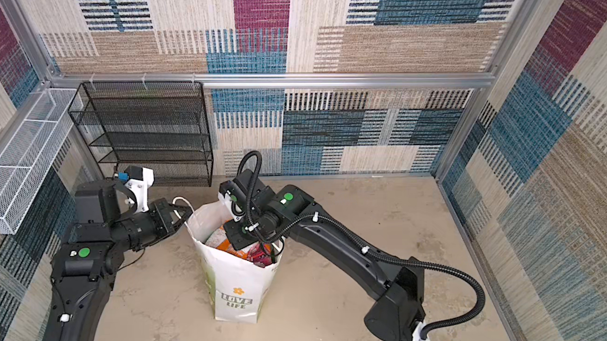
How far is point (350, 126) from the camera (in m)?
1.141
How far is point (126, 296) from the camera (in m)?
0.955
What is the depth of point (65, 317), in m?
0.444
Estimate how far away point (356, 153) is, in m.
1.228
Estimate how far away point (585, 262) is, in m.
0.722
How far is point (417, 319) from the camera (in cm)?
59.6
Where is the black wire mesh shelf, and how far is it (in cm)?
(122, 126), 110.6 cm
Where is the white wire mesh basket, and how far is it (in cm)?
(0, 203), 71.1 cm
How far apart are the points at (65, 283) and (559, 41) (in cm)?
108.3
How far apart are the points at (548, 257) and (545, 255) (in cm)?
1.2
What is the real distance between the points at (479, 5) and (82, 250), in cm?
103.2
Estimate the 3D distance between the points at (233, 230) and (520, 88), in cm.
81.3
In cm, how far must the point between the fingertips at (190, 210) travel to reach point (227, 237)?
9.9
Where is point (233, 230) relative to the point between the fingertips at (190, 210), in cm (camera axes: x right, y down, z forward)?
8.7, 4.3, 2.9
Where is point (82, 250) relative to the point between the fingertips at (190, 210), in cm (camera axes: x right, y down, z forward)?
-11.1, 5.8, -21.9
